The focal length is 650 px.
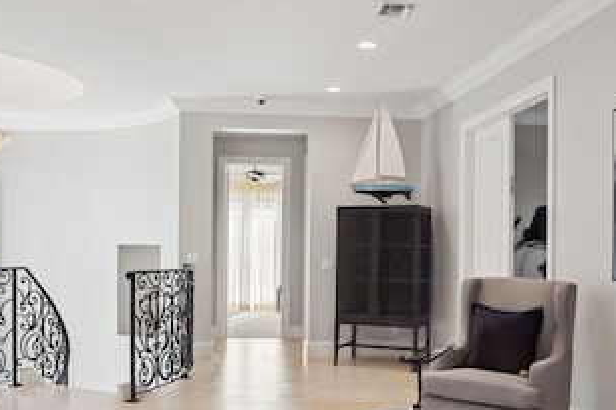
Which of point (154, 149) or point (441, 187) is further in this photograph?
point (154, 149)

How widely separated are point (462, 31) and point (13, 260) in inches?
285

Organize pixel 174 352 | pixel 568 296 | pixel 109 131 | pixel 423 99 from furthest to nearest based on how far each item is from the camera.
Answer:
pixel 109 131
pixel 423 99
pixel 174 352
pixel 568 296

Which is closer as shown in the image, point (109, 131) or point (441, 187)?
point (441, 187)

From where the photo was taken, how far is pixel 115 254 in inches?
356

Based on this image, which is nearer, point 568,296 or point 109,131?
point 568,296

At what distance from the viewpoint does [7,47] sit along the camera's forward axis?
5.58 meters

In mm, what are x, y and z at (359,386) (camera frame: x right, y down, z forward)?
(466, 1672, 5887)

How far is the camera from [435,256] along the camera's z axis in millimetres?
7222

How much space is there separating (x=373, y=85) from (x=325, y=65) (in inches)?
35.5

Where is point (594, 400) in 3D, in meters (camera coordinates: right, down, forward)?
(1.85, 1.27, 4.19)

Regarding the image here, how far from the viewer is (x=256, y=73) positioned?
20.9 ft

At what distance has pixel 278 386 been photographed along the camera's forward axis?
5.85m

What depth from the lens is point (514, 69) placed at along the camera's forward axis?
18.2 ft

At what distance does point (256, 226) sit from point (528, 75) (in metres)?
8.01

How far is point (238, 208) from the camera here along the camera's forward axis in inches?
502

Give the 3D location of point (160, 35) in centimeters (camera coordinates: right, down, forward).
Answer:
(-118, -134, 526)

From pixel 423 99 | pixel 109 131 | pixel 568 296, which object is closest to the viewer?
pixel 568 296

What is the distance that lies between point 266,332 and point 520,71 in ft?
18.8

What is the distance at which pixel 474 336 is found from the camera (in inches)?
171

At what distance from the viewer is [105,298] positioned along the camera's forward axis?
354 inches

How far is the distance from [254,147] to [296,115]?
44.7 inches

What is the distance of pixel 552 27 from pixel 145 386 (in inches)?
172
